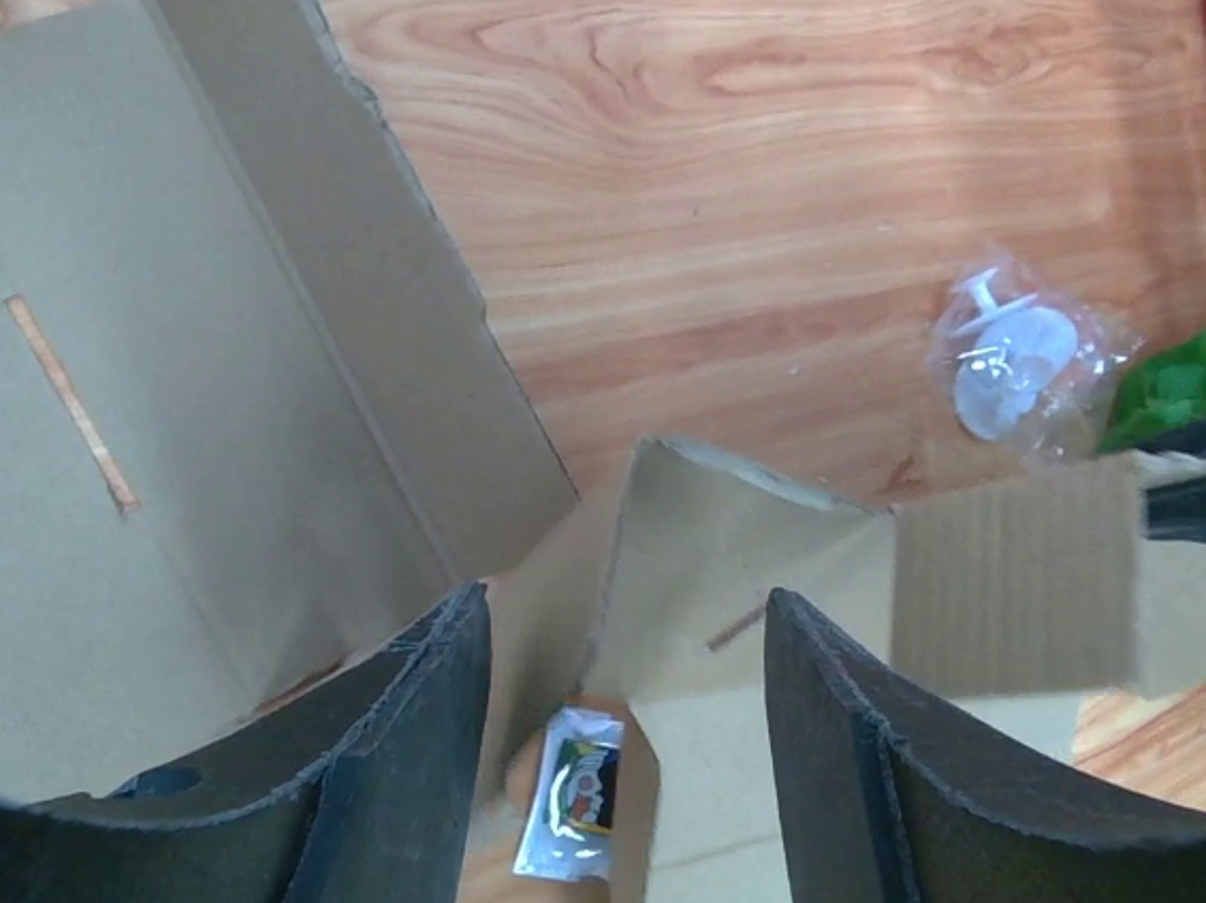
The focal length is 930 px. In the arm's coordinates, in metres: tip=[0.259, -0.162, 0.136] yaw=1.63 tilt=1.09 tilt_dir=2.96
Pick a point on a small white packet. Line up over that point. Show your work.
Small white packet: at (562, 852)
Where the gripper would land: (439, 619)
Offset right in the image ~ 0.039 m
Offset up in the image ~ -0.067 m
Image right, in the arm's axes = (cos(yaw), sin(yaw)) = (cos(1.63), sin(1.63)) = (-0.059, 0.998)
Image up, in the arm's axes = (-sin(yaw), cos(yaw)) = (-0.998, -0.059)
Move = offset right * image right + offset up * image up = 0.039 * (-0.059, 0.998) + (-0.067) * (-0.998, -0.059) = (0.065, 0.043) m
New position = tip + move = (0.259, -0.162) + (0.065, 0.043) = (0.324, -0.119) m
Distance to move = sqrt(0.065**2 + 0.043**2) = 0.078 m
Already lined up (within 0.02 m)? 0.078 >= 0.02, so no
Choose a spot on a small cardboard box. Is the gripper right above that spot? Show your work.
Small cardboard box: at (92, 212)
Where the gripper would land: (439, 619)
Offset right in the image ~ -0.095 m
Offset up in the image ~ 0.102 m
Image right, in the arm's axes = (cos(yaw), sin(yaw)) = (cos(1.63), sin(1.63)) = (-0.059, 0.998)
Image up, in the arm's axes = (-sin(yaw), cos(yaw)) = (-0.998, -0.059)
Move = offset right * image right + offset up * image up = -0.095 * (-0.059, 0.998) + 0.102 * (-0.998, -0.059) = (-0.096, -0.101) m
New position = tip + move = (0.259, -0.162) + (-0.096, -0.101) = (0.163, -0.263) m
Distance to move = sqrt((-0.096)**2 + (-0.101)**2) = 0.139 m
Lined up (within 0.02 m)? 0.139 >= 0.02, so no
